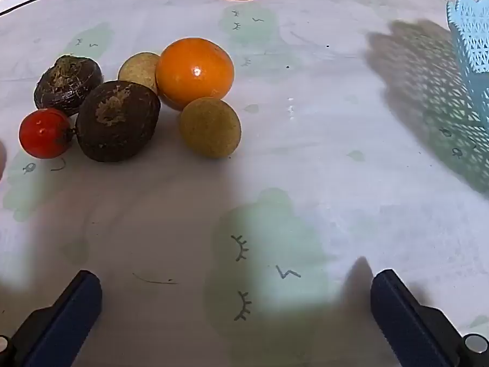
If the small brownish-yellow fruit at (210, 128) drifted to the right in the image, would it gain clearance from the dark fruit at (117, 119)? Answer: yes
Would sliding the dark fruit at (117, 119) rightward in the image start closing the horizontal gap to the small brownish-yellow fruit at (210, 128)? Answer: yes
